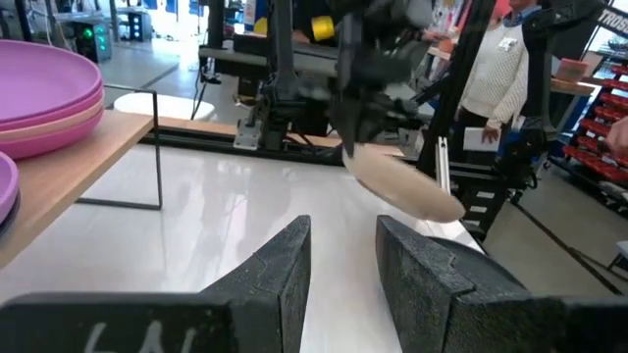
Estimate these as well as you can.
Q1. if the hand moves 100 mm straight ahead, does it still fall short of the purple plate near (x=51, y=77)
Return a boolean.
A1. True

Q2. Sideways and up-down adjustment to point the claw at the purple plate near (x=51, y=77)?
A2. Left: 288 mm, up: 43 mm.

